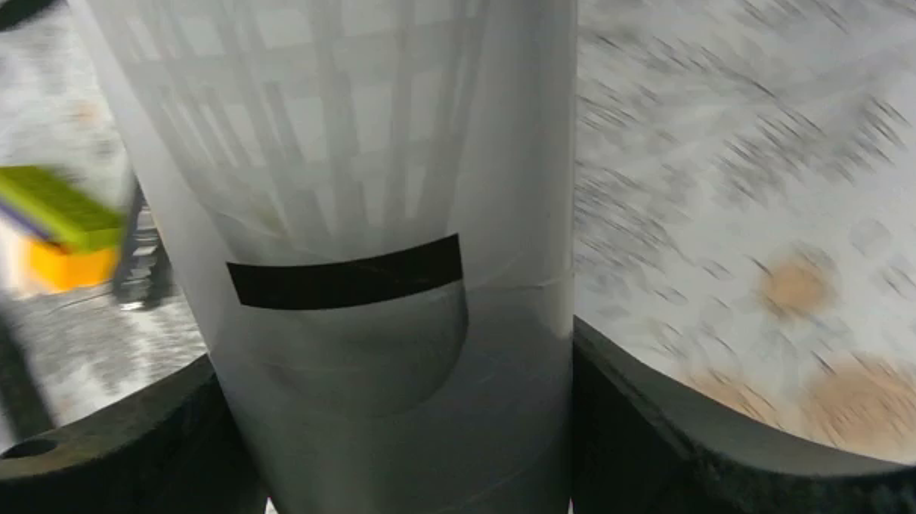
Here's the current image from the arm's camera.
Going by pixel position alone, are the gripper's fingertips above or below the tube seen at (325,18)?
below
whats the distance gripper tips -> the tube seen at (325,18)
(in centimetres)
around 9.7cm
